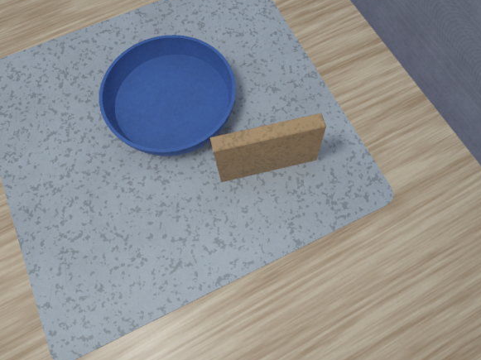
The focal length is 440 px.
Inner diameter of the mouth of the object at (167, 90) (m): 0.111
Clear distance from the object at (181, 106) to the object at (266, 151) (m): 0.020
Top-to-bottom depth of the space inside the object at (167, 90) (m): 0.019
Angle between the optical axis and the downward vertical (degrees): 21
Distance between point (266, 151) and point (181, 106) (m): 0.105
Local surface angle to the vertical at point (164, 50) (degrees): 20
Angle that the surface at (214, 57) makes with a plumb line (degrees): 14
